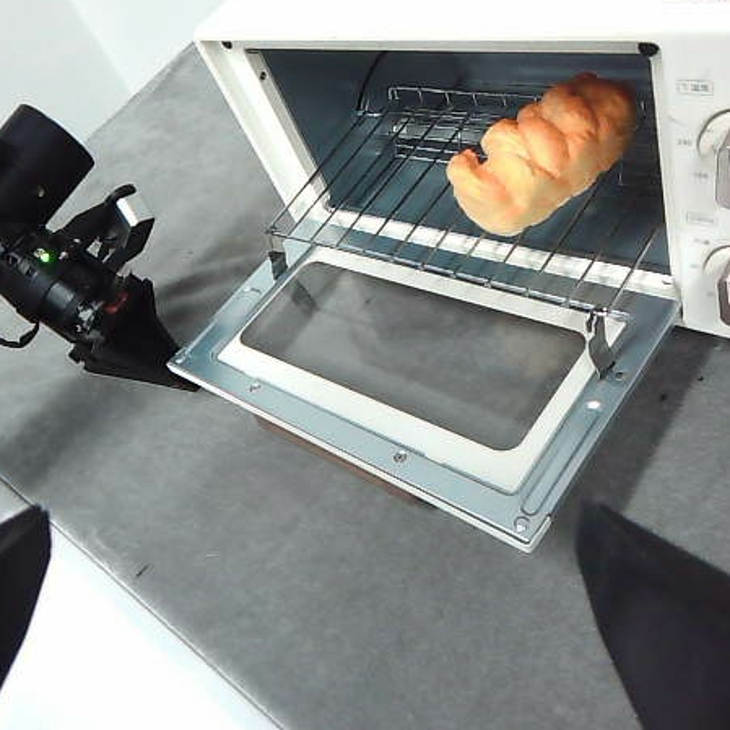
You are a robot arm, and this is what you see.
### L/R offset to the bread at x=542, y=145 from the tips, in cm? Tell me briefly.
From here, 12.3 cm right.

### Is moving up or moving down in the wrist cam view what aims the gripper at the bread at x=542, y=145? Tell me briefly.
I'd say up.

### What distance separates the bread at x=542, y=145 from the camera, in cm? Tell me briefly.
The depth is 39.1 cm.

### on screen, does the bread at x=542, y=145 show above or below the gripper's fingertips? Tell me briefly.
The bread at x=542, y=145 appears above the gripper's fingertips in the 2D image.

